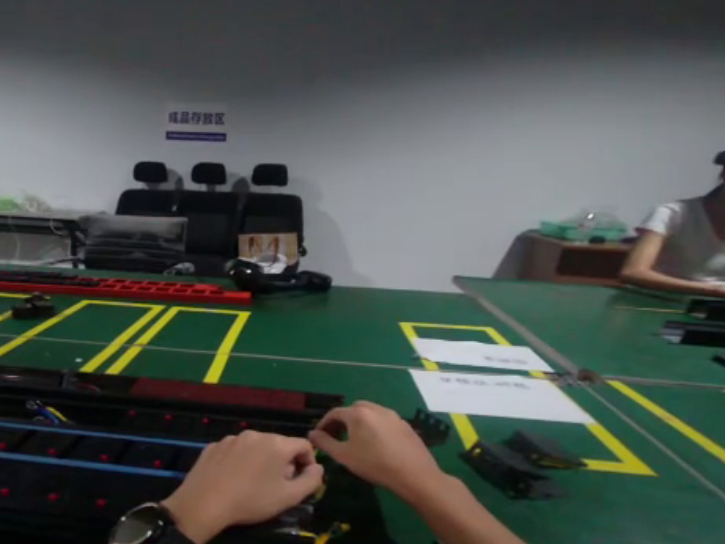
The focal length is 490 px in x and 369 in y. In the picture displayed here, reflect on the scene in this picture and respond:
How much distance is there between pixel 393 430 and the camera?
459 millimetres

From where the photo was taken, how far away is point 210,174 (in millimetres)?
3066

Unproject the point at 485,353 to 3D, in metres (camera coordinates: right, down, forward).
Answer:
(0.211, 0.197, 0.954)

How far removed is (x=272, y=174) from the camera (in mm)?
3051

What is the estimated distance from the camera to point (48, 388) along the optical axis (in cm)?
51.9

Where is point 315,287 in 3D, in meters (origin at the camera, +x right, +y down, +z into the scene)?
(-0.127, 0.055, 1.286)

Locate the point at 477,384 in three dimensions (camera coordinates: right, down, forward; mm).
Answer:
(170, 234, 814)

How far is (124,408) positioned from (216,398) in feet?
0.35

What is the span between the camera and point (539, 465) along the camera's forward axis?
58.8cm

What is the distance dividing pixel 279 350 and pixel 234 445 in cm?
46.7

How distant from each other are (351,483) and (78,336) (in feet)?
1.99

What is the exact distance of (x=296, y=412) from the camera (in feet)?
1.80

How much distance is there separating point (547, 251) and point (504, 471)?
3.00 meters

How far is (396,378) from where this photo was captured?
788 millimetres

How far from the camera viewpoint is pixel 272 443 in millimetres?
391

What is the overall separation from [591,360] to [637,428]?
0.967ft

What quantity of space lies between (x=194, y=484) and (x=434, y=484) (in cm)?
19.5

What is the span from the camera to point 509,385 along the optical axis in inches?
32.74
